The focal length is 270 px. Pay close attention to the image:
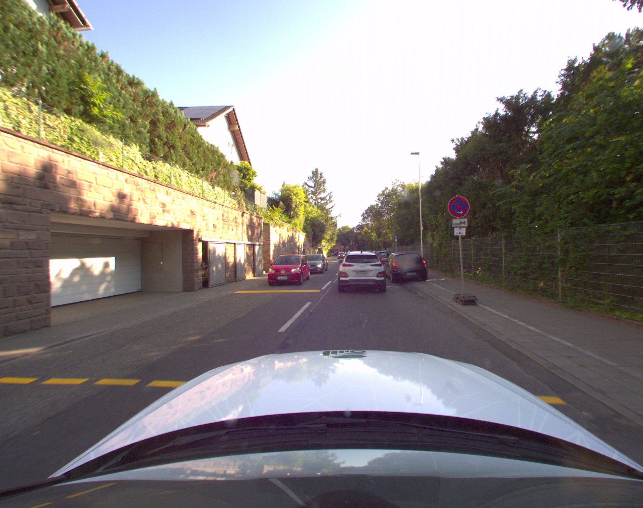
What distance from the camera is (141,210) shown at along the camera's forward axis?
860 cm

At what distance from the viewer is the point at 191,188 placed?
12.7 meters

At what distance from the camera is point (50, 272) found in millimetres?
6204

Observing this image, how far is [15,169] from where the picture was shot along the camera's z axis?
5.63 metres

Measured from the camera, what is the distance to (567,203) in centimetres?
680

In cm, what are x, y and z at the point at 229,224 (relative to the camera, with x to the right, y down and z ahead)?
(-469, -153, 1419)

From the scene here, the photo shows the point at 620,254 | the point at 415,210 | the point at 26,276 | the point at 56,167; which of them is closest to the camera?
the point at 620,254

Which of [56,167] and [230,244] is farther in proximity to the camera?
[230,244]

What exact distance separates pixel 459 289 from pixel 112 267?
41.6 feet

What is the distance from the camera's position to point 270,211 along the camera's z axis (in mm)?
24910

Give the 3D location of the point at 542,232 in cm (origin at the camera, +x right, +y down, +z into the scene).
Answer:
(618, -58, 700)

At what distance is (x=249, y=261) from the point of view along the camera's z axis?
16.6m

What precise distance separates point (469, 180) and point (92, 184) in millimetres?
12107

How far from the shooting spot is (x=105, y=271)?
10.2 m

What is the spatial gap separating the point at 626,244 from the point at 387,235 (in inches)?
1541

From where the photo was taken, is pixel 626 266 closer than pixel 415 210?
Yes

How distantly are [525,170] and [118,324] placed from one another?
1146 centimetres

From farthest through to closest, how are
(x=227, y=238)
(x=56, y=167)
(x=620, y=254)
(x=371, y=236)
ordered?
1. (x=371, y=236)
2. (x=227, y=238)
3. (x=56, y=167)
4. (x=620, y=254)

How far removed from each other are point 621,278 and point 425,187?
44.2 feet

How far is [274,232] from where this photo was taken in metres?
21.3

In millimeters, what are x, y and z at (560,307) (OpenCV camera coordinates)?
(5589, 1244, 5874)

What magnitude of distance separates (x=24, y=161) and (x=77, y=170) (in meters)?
1.10

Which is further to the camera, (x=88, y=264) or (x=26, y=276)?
(x=88, y=264)
